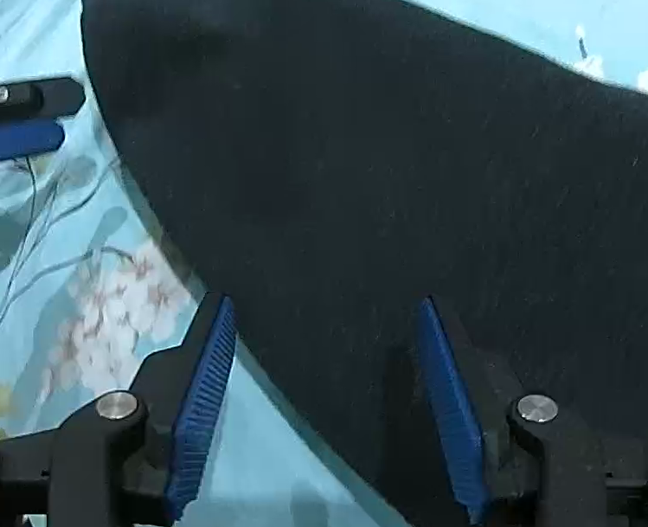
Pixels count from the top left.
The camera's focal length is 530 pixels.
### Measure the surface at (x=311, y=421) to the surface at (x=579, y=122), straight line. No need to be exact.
13cm

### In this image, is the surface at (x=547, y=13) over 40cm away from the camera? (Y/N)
N

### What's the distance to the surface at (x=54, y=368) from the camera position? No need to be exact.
21cm

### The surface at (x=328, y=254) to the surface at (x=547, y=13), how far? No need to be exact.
16cm

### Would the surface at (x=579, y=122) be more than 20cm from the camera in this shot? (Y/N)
N

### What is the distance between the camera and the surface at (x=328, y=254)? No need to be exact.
18cm

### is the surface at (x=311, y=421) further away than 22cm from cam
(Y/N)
N

